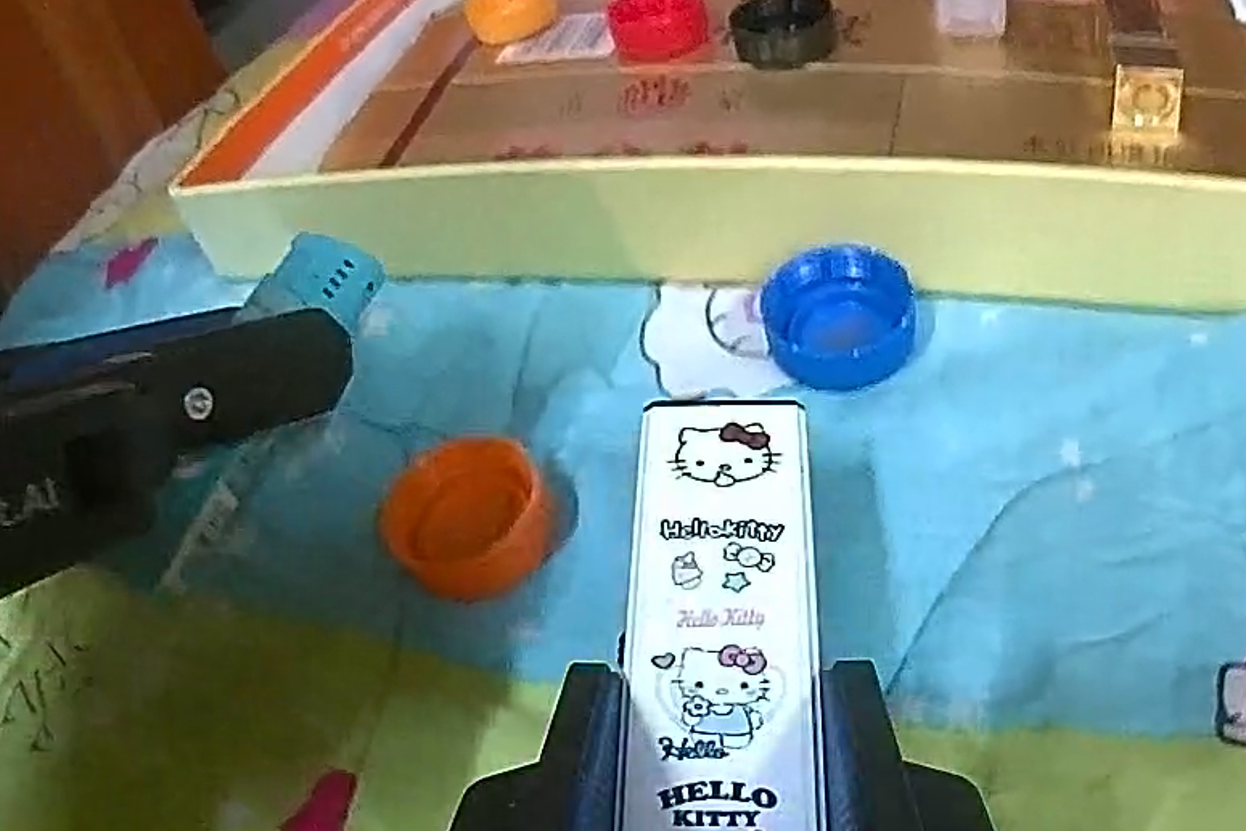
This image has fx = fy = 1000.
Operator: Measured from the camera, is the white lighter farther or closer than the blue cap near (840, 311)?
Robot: closer
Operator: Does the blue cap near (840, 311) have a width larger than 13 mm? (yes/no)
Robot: yes
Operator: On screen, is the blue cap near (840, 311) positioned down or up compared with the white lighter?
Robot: up
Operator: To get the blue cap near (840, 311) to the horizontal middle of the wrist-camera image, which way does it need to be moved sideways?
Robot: left
